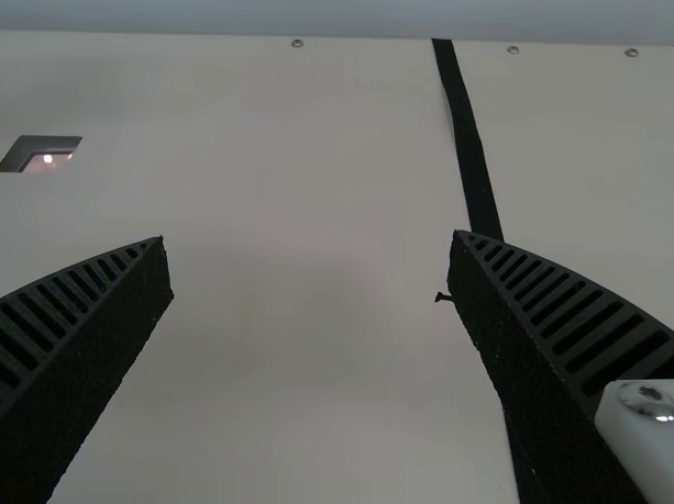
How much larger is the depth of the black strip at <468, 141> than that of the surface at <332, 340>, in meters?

0.119 metres

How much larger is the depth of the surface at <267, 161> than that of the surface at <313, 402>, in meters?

0.126 metres

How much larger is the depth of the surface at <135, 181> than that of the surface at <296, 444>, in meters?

0.124 metres

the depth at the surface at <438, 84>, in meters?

0.466 metres

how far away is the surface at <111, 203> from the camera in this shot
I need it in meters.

0.363 metres

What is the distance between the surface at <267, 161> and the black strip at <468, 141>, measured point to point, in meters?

0.191 metres

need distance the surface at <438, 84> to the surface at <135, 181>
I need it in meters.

0.323 metres

